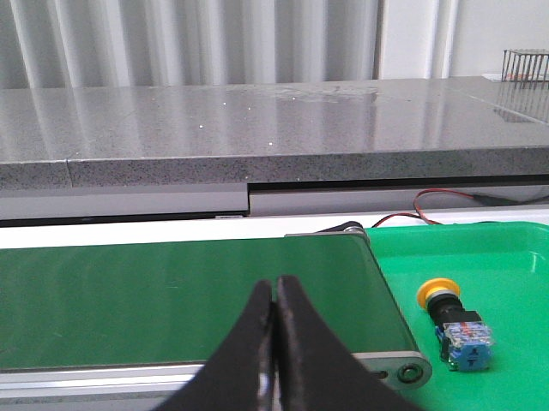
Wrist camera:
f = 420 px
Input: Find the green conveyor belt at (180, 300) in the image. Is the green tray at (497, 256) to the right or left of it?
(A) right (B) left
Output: (A) right
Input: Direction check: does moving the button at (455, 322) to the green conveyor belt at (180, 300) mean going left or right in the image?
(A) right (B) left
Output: (B) left
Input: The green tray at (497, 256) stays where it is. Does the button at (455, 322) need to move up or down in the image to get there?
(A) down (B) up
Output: (B) up
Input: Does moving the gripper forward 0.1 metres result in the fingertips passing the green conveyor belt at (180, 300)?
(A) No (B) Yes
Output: (A) No
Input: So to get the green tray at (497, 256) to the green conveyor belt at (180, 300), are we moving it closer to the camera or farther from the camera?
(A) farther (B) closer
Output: (B) closer
